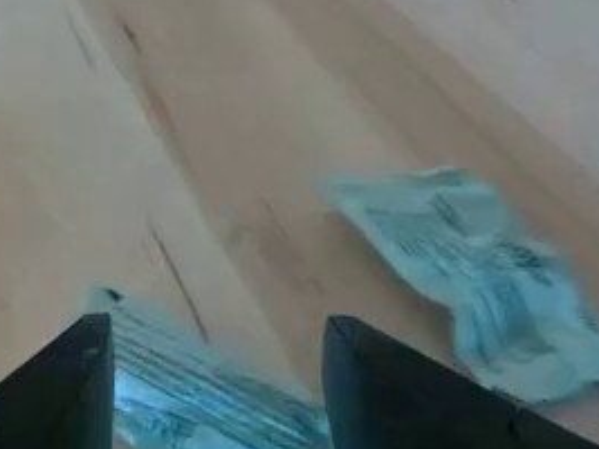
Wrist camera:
I'd like to know the distance between pixel 593,46 and the sachet at pixel 212,434. In cm, please. Digits only. Answer: 13.2
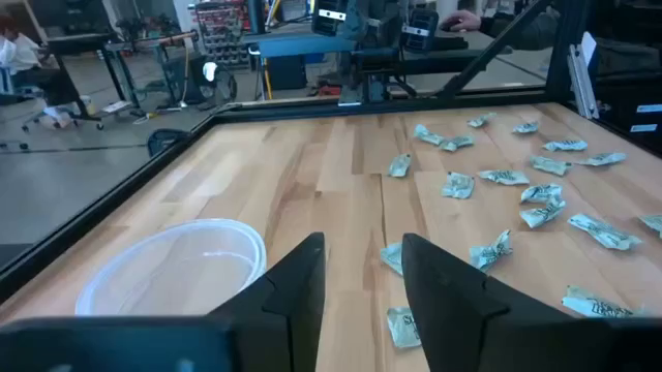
I'd like to know the distance between pixel 81,92 and pixel 637,216. In cm, please. Digits only. Answer: 431.4
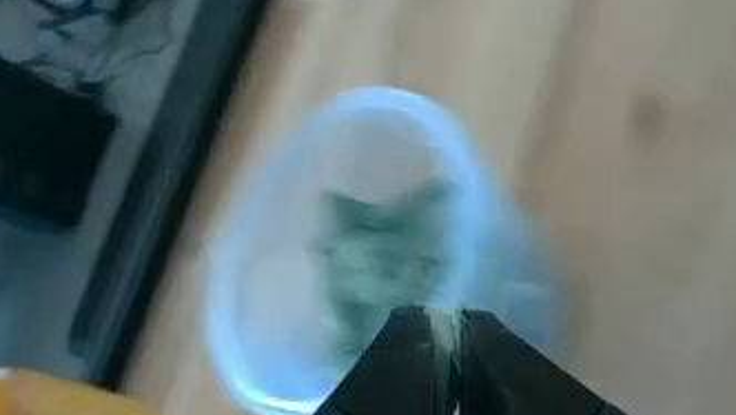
I'd like to know the distance between the cup at pixel 375,251 and pixel 193,314. In cm, please. Digits only. Answer: 19.7
